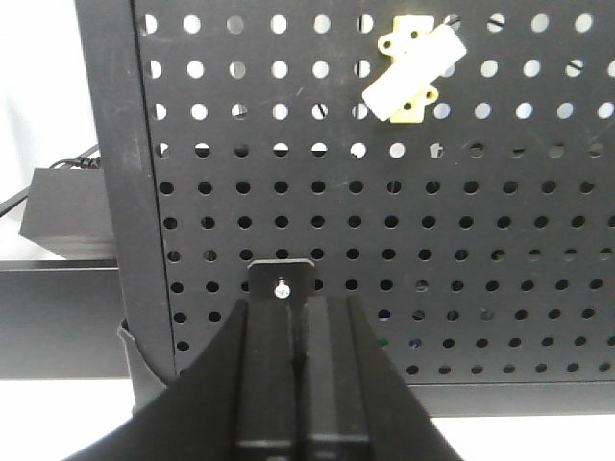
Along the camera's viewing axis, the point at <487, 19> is 17.1 centimetres out.
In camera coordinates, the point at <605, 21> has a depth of 17.1 centimetres.
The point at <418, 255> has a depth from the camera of 21.1 centimetres.
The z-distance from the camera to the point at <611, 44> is 17.4 centimetres.
